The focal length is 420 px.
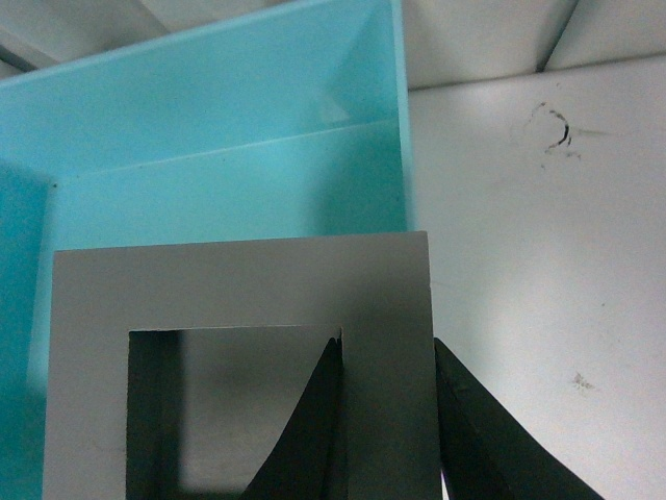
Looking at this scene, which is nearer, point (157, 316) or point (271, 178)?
point (157, 316)

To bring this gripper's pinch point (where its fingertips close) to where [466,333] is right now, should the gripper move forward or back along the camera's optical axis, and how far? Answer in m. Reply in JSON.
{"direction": "forward", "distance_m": 0.137}

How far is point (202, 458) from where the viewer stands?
10.7cm

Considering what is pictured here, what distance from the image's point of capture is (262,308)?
94 millimetres

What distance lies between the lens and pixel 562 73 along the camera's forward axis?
0.247 m

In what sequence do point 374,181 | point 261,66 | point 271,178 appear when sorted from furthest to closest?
point 271,178, point 374,181, point 261,66

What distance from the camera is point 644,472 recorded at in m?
0.205

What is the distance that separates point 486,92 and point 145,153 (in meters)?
0.243

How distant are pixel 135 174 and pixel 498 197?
266mm

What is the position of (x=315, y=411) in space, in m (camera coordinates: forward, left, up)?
(0.074, 0.003, -0.028)

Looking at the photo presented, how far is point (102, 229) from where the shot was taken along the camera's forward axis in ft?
1.060

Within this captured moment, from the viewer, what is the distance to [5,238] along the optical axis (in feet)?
1.009

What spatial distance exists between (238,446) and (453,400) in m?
0.059

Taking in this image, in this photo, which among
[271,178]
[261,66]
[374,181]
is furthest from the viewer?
[271,178]

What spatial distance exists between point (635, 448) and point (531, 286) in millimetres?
93

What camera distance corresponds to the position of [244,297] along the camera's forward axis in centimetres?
9.4

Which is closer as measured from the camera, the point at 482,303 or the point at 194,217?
the point at 482,303

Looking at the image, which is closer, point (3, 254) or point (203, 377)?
point (203, 377)

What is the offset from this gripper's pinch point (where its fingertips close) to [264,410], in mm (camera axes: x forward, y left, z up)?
(5, 26, -17)

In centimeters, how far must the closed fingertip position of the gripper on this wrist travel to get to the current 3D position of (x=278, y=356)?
2.3

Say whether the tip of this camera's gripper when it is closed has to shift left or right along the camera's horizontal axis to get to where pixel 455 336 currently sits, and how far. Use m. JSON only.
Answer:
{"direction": "right", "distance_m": 0.062}

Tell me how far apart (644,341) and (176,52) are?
0.282m

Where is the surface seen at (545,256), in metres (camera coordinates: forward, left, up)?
(0.233, -0.120, -0.001)

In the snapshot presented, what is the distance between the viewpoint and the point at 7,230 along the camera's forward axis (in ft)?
1.016

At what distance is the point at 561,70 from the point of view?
24.9 centimetres

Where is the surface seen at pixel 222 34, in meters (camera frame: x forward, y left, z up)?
(0.196, 0.053, 0.105)

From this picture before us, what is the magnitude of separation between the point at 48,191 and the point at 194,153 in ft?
0.452
